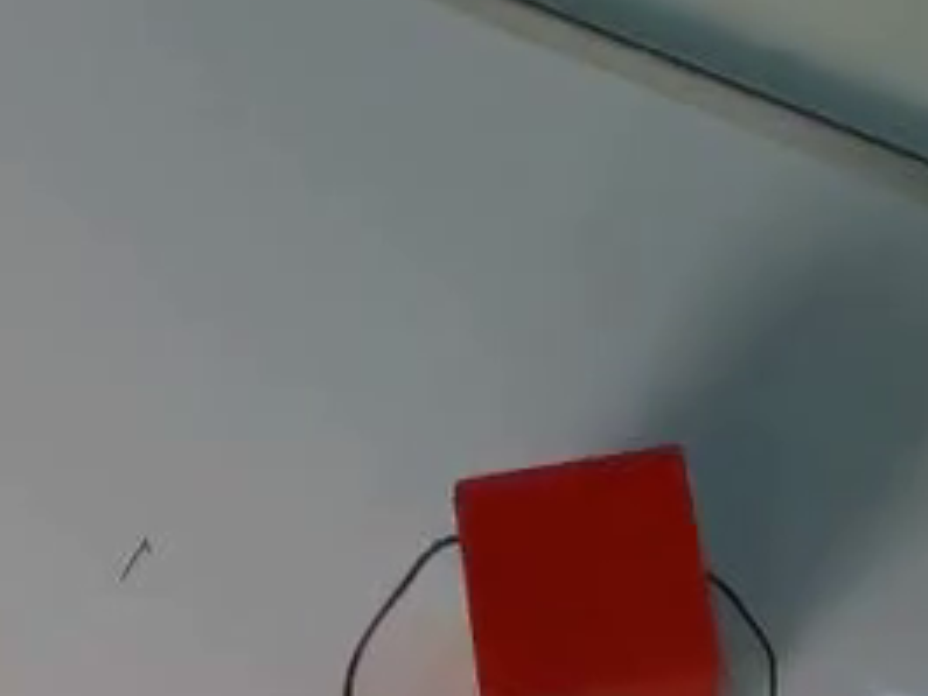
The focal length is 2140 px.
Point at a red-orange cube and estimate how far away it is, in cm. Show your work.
Pixel: (579, 550)
Edge pixels: (475, 636), (707, 602)
Apparent size = sqrt((707 - 475)**2 + (636 - 602)**2) = 234 px
True size ~ 4.8 cm
Distance from the camera = focal length * true size / apparent size = 2140 * 4.8 / 234 = 43.9 cm
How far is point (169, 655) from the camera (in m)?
0.545
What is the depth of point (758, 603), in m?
0.544
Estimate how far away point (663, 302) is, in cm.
58.1
